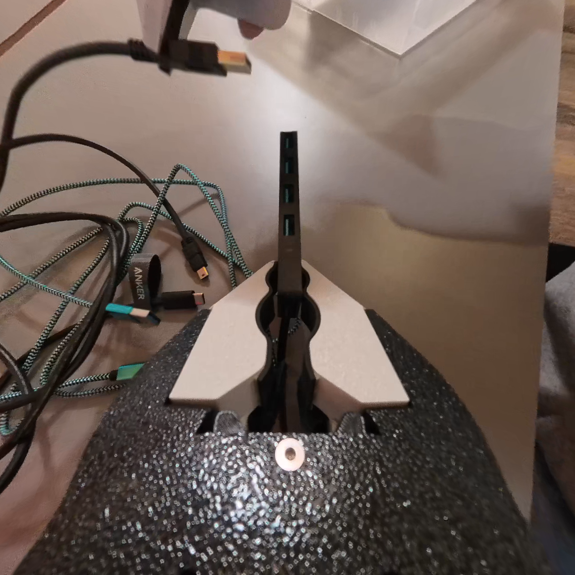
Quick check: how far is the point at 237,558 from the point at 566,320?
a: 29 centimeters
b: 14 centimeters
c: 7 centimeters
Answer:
a
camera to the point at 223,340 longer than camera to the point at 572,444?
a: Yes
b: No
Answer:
b
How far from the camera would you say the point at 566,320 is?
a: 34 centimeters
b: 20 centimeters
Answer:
b
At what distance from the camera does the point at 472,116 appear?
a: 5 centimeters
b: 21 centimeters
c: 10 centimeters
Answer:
b
